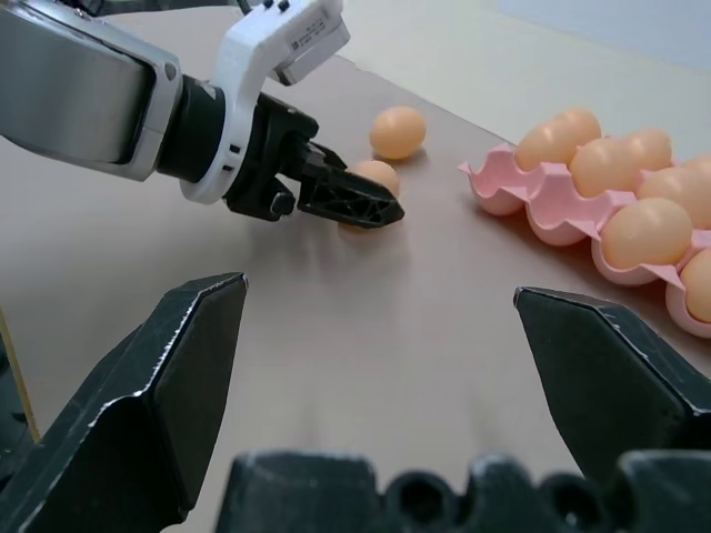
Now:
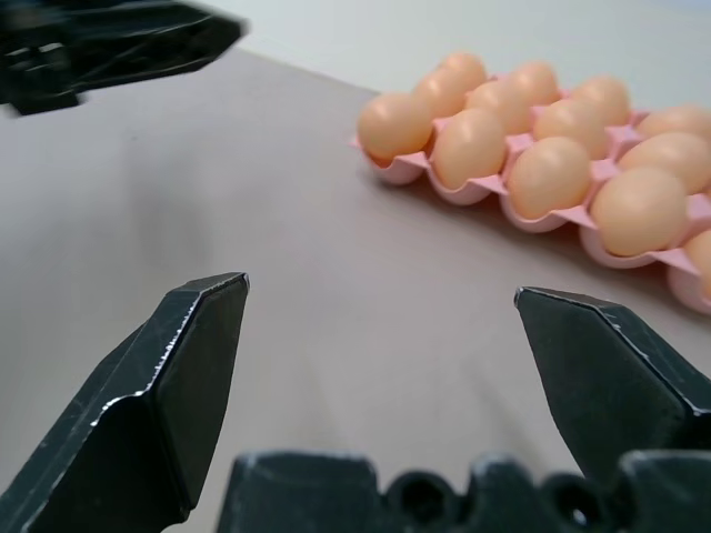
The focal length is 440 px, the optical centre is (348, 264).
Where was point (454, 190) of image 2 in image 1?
[548, 227]
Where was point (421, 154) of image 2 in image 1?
[524, 189]
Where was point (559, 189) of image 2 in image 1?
[652, 245]
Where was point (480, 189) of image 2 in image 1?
[574, 231]
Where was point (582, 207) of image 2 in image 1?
[673, 266]
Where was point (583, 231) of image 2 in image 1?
[669, 289]
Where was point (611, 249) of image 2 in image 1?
[695, 311]
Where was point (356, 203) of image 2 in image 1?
[453, 223]
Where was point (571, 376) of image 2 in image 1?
on the gripper
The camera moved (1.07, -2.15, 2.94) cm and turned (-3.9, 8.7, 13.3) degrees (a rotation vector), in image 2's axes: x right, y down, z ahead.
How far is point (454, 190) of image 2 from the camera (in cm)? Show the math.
Same point in image 1: (548, 227)
Lens distortion: small
Without the rotation = (548, 227) rotated by (3.9, -8.7, -13.3) degrees = (458, 164)
Shift in y = 164 - 190 = -26 px
Pixels from centre = 164 - 264 = -100 px
Depth = (focal length * move down - pixels from centre * move ahead) / shift = (440 * (-2.15) - (-100) * 2.94) / (-26) = (-946 - (-294)) / (-26) = -652 / (-26) = 25.1 cm
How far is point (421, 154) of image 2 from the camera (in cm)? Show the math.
Same point in image 1: (524, 189)
Lens distortion: small
Without the rotation = (524, 189) rotated by (3.9, -8.7, -13.3) degrees = (429, 132)
Shift in y = 132 - 154 = -22 px
Pixels from centre = 132 - 264 = -132 px
Depth = (focal length * move down - pixels from centre * move ahead) / shift = (440 * (-2.15) - (-132) * 2.94) / (-22) = (-946 - (-388.08)) / (-22) = -557.92 / (-22) = 25.4 cm
